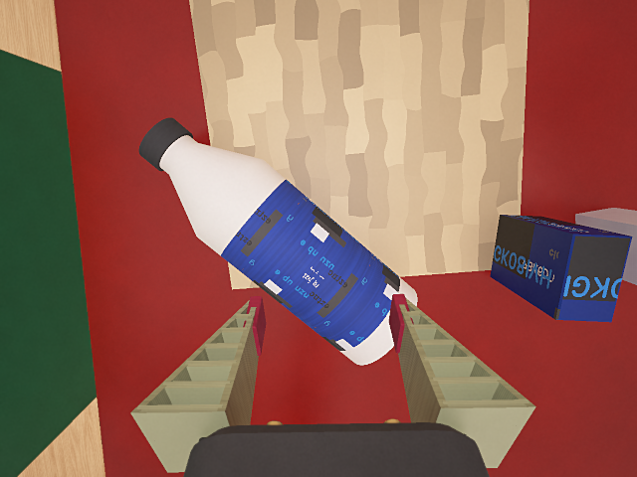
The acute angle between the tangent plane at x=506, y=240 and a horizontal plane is 90 degrees.
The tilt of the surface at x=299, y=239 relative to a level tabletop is 26 degrees.
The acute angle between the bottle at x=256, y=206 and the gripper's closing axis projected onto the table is 42 degrees.
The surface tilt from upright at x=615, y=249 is 90 degrees.
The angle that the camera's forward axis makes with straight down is 12 degrees.
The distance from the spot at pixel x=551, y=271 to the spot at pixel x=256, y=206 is 17 cm.
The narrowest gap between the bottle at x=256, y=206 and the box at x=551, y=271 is 6 cm.
